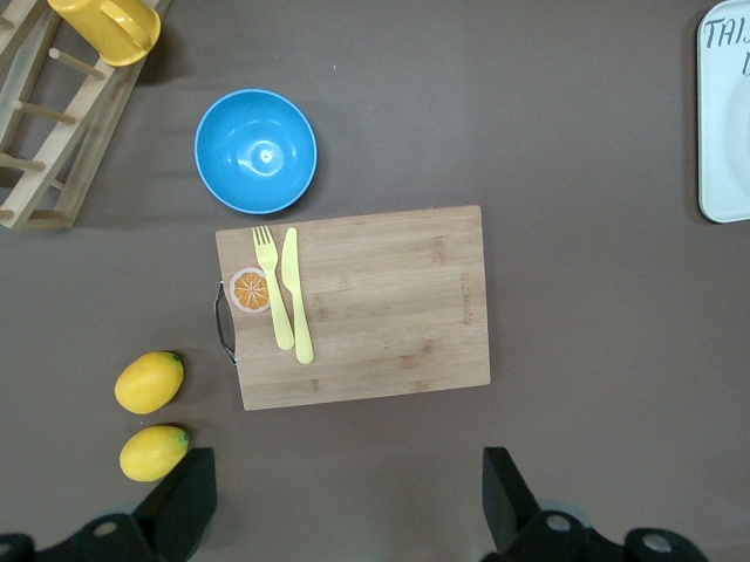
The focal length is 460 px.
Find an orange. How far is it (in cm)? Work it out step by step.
Position in the image: (249, 287)
Opposite edges: (249, 267), (249, 312)
Span in pixels = 312 - 267 = 45 px
Physical span: about 5.6 cm
Depth = focal length * physical span / span in pixels = 460 * 5.6 / 45 = 57.2 cm
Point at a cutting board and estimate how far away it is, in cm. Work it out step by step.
Position in the image: (394, 293)
Opposite edges: (232, 320), (485, 295)
Span in pixels = sqrt((485 - 232)^2 + (320 - 295)^2) = 254 px
Physical span: about 32.1 cm
Depth = focal length * physical span / span in pixels = 460 * 32.1 / 254 = 58.1 cm
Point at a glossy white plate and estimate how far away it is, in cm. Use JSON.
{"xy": [724, 26], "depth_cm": 55.0}
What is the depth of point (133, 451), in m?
0.552
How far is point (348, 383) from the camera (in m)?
0.591
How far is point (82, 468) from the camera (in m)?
0.605
